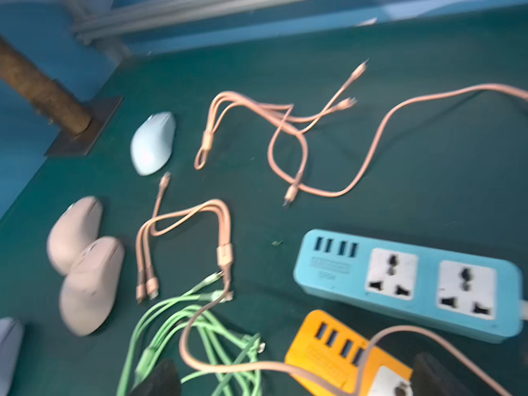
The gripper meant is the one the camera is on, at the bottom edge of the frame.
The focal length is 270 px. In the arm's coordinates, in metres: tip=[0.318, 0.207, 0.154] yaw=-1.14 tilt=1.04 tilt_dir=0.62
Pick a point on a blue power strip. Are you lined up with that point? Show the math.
Blue power strip: pixel (457, 293)
Spot straight below the gripper: (339, 389)
Gap right in the image ≈ 0.090 m
Gap up in the image ≈ 0.057 m
Image right, in the arm's axes = (cos(yaw), sin(yaw)) = (cos(-1.14), sin(-1.14)) = (0.418, -0.909)
Image up, in the arm's axes = (-sin(yaw), cos(yaw)) = (0.909, 0.418)
Move = gap right × image right + gap up × image up = 0.090 × (0.418, -0.909) + 0.057 × (0.909, 0.418) = (0.089, -0.058) m
New position = tip + move = (0.318, 0.207) + (0.089, -0.058) = (0.407, 0.149) m
Distance to move = √(0.089² + (-0.058)²) = 0.106 m
Lined up (within 0.02 m)? 0.106 ≥ 0.02, so no
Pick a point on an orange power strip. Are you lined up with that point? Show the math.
Orange power strip: pixel (327, 347)
Spot straight below the gripper: (339, 389)
Gap right in the image ≈ -0.007 m
Gap up in the image ≈ 0.025 m
Image right, in the arm's axes = (cos(yaw), sin(yaw)) = (cos(-1.14), sin(-1.14)) = (0.418, -0.909)
Image up, in the arm's axes = (-sin(yaw), cos(yaw)) = (0.909, 0.418)
Move = gap right × image right + gap up × image up = -0.007 × (0.418, -0.909) + 0.025 × (0.909, 0.418) = (0.020, 0.017) m
New position = tip + move = (0.318, 0.207) + (0.020, 0.017) = (0.338, 0.224) m
Distance to move = √(0.020² + 0.017²) = 0.026 m
Lined up (within 0.02 m)? 0.026 ≥ 0.02, so no
